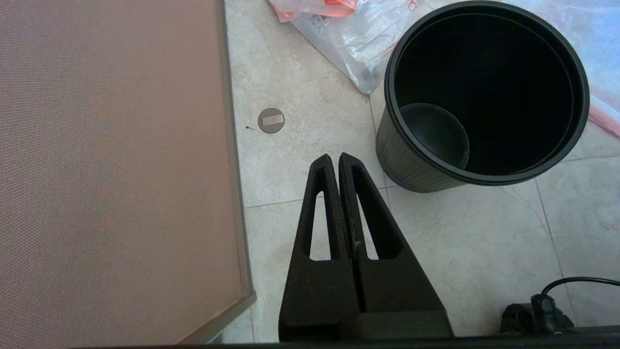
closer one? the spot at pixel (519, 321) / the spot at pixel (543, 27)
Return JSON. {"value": "spot at pixel (543, 27)"}
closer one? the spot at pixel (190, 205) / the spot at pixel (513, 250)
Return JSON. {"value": "spot at pixel (190, 205)"}
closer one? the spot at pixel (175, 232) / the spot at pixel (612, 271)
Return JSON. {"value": "spot at pixel (175, 232)"}
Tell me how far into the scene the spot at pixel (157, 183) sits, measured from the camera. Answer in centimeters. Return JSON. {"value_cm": 34.5}
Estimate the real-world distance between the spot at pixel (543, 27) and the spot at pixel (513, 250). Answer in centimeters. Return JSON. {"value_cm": 41.5}
